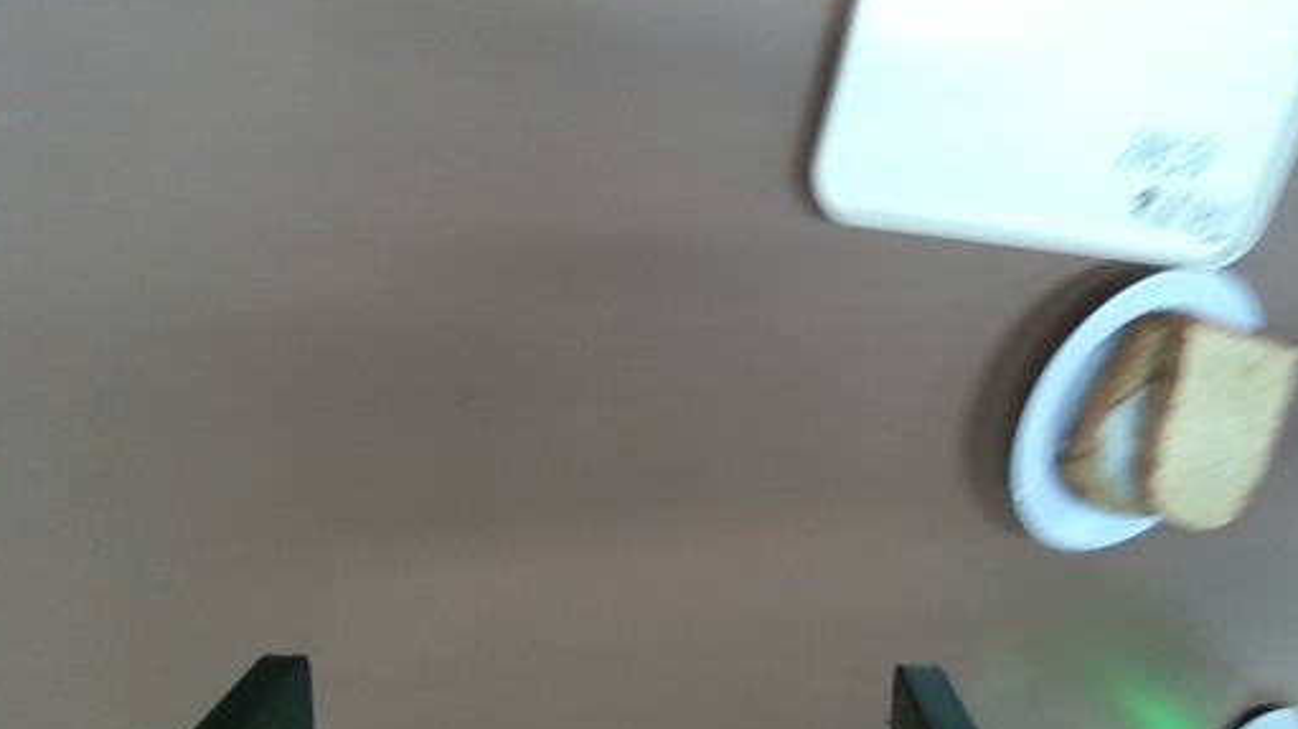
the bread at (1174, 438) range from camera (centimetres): 66
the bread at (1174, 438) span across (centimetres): 13
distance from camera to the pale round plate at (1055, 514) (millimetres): 712
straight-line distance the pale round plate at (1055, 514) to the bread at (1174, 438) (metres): 0.10
